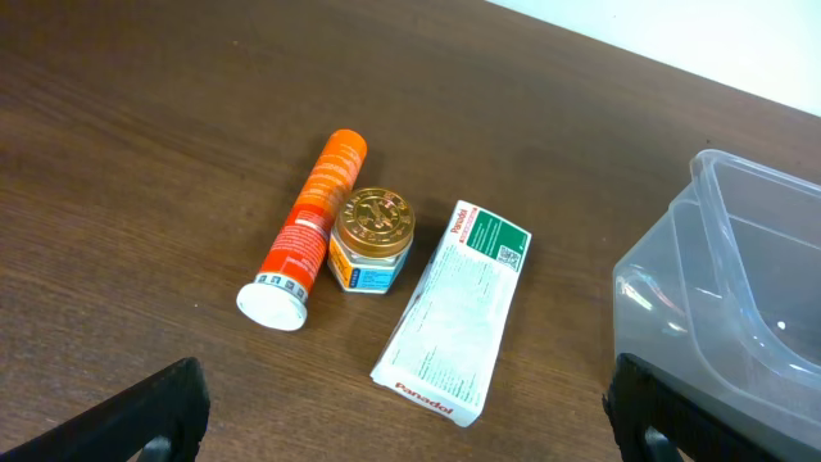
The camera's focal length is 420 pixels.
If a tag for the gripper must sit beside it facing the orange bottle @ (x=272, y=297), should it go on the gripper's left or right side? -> left
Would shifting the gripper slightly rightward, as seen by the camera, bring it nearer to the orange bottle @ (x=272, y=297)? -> no
